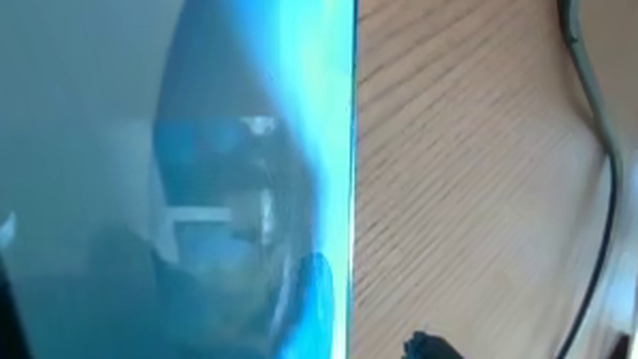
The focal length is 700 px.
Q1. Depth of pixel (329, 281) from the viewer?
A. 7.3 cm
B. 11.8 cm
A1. B. 11.8 cm

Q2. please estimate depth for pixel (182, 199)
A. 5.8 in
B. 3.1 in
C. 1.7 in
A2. B. 3.1 in

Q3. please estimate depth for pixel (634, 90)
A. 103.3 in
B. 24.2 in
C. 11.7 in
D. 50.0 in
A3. C. 11.7 in

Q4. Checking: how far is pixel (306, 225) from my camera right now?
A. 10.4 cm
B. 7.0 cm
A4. A. 10.4 cm

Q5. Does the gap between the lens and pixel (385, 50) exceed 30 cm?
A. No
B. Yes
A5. A. No

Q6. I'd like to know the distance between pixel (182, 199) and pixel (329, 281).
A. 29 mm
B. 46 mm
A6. B. 46 mm

